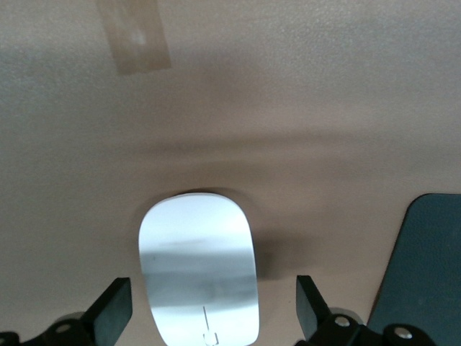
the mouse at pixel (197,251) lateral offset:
Left 8 mm.
